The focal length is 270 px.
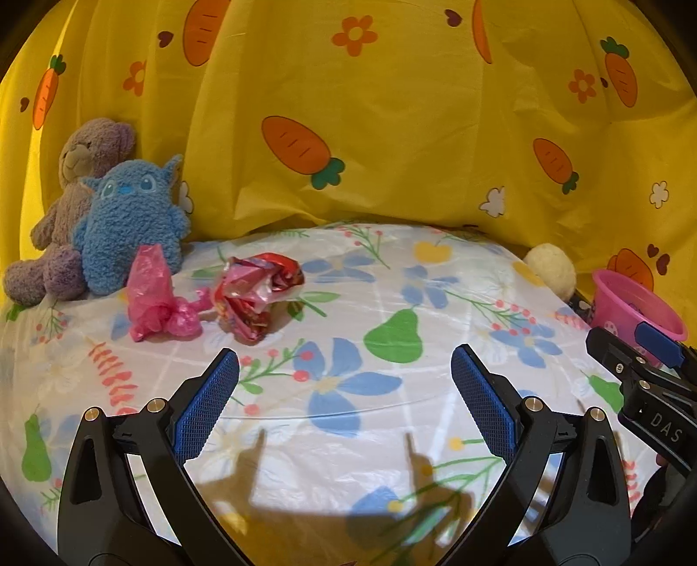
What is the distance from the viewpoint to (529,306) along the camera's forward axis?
31.4cm

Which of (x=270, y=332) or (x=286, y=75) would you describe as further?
(x=286, y=75)

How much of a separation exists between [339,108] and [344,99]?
0.02 metres

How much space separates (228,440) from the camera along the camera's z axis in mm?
152

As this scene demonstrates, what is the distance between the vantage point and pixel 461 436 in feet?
0.54

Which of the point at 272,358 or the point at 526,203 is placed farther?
the point at 526,203

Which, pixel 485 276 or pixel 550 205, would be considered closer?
pixel 485 276

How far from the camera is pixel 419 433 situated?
0.558 ft

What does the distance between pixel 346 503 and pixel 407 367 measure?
0.14 metres

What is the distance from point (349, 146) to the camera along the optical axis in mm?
411

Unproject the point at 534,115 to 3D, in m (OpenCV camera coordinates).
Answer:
(0.406, -0.348, 0.378)

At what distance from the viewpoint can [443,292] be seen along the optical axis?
34.3 centimetres

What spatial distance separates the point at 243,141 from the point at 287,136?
0.284ft

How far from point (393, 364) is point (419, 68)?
1.306 feet

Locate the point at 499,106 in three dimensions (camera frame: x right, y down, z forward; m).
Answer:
(0.278, -0.307, 0.341)

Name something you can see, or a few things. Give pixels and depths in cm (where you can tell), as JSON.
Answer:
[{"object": "cream ball", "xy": [551, 270], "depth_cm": 40.7}, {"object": "crumpled pink bag", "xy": [159, 301], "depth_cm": 20.3}, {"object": "purple-grey teddy bear", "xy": [79, 187]}, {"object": "yellow carrot-print curtain", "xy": [392, 131], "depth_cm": 36.5}, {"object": "floral plastic sheet", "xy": [349, 331], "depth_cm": 27.0}, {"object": "blue plush toy", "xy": [131, 218], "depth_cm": 26.8}]

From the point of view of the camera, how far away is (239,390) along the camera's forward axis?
0.19m

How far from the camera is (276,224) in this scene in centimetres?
43.7
